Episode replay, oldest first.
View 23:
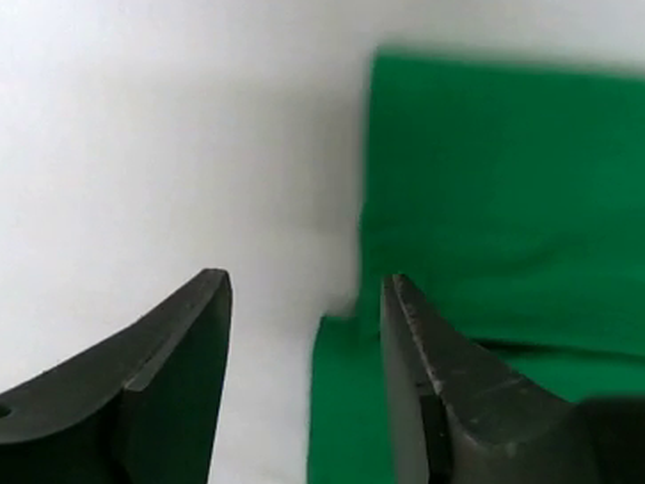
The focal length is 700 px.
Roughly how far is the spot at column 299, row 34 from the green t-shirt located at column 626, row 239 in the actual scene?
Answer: 11.1 cm
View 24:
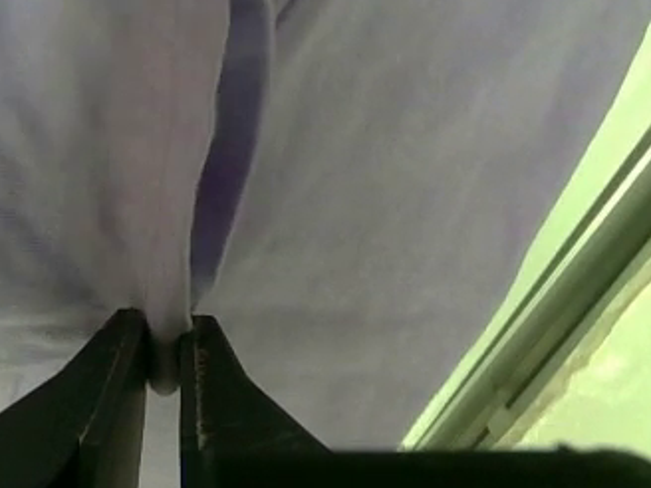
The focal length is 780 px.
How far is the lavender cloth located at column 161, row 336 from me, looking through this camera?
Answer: 15.5 cm
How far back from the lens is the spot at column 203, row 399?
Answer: 9.7 cm
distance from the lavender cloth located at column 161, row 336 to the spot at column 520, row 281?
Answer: 9.9 cm
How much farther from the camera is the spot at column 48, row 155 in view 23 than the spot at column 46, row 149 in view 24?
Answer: 9.5 cm
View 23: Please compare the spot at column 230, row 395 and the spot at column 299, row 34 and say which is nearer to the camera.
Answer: The spot at column 299, row 34
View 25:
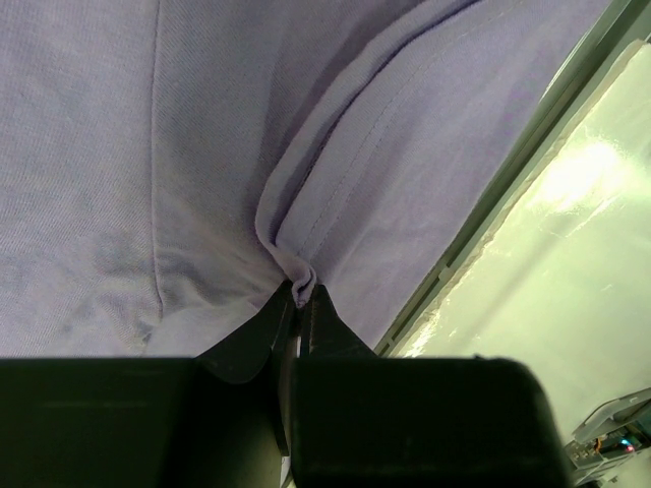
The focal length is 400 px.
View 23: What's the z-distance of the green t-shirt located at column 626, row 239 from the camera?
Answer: 20.1 cm
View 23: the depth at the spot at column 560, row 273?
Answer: 21.2 cm
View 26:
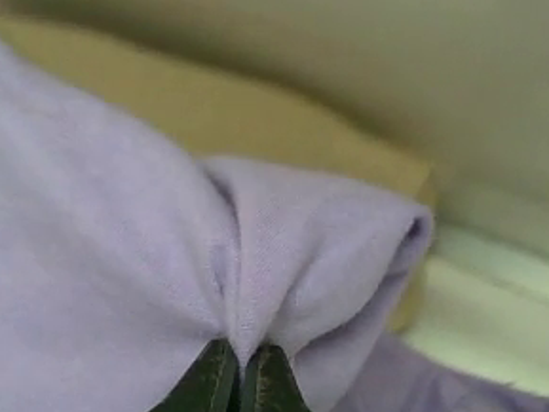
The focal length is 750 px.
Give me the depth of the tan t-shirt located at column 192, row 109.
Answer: 24.9 cm
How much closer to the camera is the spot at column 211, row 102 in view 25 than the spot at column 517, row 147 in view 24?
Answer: 7.2 cm
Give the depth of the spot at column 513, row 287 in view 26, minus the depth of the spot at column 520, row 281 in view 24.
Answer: 5.5 cm
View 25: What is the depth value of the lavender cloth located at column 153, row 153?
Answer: 11.3 cm
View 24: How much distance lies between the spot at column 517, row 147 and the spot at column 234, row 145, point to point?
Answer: 7.0 cm
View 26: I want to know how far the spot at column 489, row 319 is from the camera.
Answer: 25.9 cm
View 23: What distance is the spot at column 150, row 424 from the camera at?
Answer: 9.0 cm
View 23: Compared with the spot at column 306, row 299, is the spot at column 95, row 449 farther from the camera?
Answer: No
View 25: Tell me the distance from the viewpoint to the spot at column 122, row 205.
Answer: 11.9 cm
